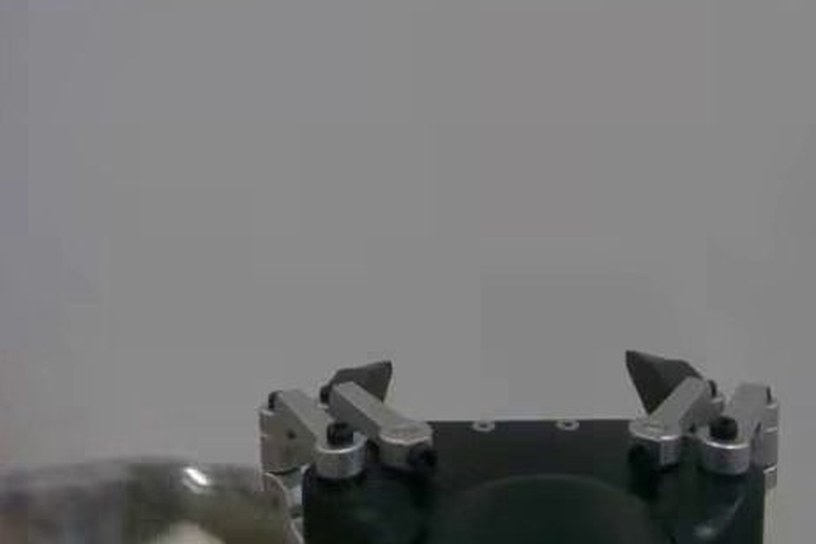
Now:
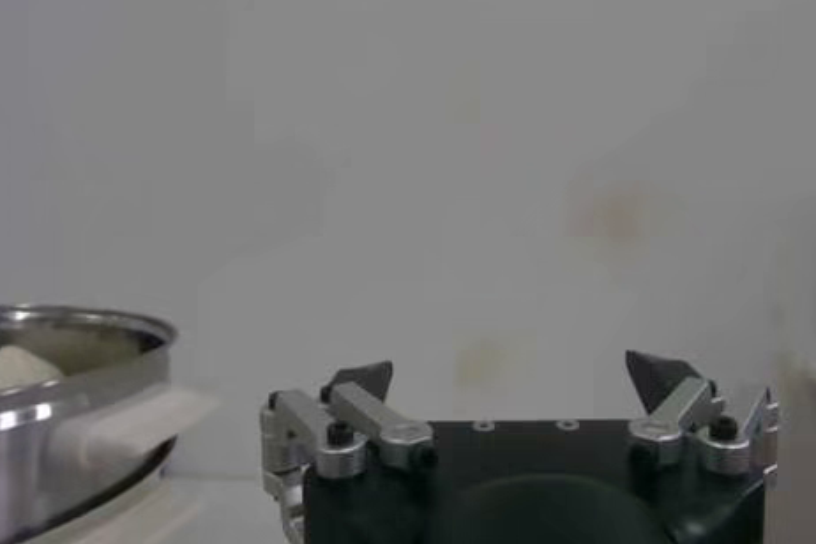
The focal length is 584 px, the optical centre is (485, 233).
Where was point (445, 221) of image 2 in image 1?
[703, 367]
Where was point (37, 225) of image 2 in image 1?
[260, 339]
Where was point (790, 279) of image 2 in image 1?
out of view
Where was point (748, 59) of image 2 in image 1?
out of view
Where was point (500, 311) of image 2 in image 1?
[784, 502]
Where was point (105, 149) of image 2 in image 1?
[322, 263]
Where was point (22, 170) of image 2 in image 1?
[251, 283]
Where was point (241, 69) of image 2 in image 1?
[456, 175]
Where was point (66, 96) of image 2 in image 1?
[291, 208]
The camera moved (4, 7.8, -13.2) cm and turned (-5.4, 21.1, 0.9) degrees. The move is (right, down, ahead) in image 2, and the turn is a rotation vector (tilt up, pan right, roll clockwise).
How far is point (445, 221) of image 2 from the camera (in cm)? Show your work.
Match in image 1: (703, 367)
Lens distortion: small
Corrected for the turn = (703, 367) rotated by (5.4, -21.1, -0.9) degrees = (478, 301)
Parallax in y = 301 - 221 = 80 px
Pixels from centre = 301 - 233 = 68 px
Depth = (focal length × move down - pixels from centre × move ahead) / parallax = (584 × 7.8 - 68 × (-13.2)) / 80 = (4555.2 - (-897.6)) / 80 = 5452.8 / 80 = 68.2 cm
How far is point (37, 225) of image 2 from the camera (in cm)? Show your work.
Match in image 1: (260, 339)
Lens distortion: small
Corrected for the turn = (260, 339) rotated by (5.4, -21.1, -0.9) degrees = (-36, 308)
Parallax in y = 308 - 225 = 83 px
Pixels from centre = 308 - 233 = 75 px
Depth = (focal length × move down - pixels from centre × move ahead) / parallax = (584 × 7.8 - 75 × (-13.2)) / 83 = (4555.2 - (-990)) / 83 = 5545.2 / 83 = 66.8 cm
